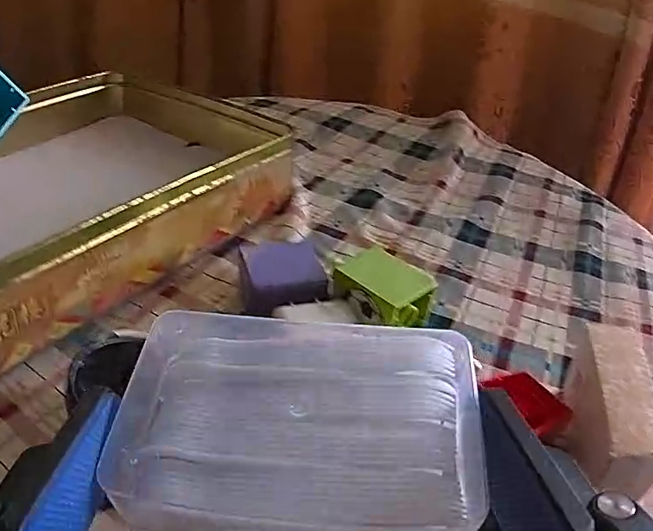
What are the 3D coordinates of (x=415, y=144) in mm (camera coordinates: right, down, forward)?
(80, -107, 461)

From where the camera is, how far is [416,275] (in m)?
0.25

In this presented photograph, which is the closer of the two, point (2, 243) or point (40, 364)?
point (40, 364)

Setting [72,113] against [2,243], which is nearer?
[2,243]

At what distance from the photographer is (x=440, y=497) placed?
94 mm

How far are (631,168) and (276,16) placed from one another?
1.815 ft

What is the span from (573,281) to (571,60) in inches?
18.76

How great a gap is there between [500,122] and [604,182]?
0.569ft

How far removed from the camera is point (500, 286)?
303 millimetres

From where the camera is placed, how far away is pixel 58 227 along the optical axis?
282 mm

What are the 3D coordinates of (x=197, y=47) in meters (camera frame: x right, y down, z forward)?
(-0.214, -0.367, 0.822)

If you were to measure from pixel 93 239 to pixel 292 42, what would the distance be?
2.052 ft

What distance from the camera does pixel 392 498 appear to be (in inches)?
3.73

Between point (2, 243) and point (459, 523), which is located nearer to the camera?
point (459, 523)

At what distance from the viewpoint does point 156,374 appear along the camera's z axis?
116 millimetres

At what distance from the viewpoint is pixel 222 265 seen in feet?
0.96

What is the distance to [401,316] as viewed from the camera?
237 millimetres
